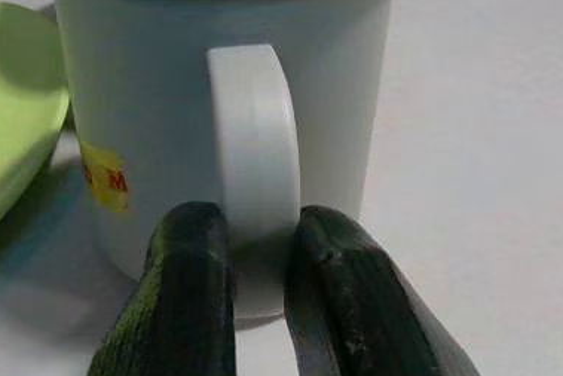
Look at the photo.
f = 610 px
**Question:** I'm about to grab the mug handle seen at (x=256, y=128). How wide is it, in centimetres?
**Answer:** 1.2 centimetres.

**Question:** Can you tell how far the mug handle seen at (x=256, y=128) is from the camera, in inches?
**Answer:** 3.6 inches.

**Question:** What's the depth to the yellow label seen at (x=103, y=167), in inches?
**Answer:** 5.9 inches.

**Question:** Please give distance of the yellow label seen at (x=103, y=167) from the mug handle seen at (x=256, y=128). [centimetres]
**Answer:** 6.8 centimetres.

